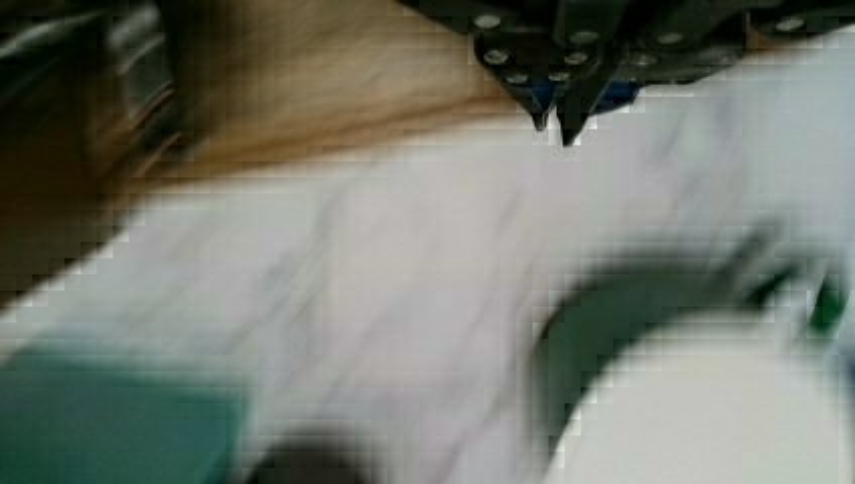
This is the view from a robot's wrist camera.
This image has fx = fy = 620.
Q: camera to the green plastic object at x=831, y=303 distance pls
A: About 11.5 inches
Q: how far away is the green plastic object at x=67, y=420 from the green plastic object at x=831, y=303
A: About 13.8 inches
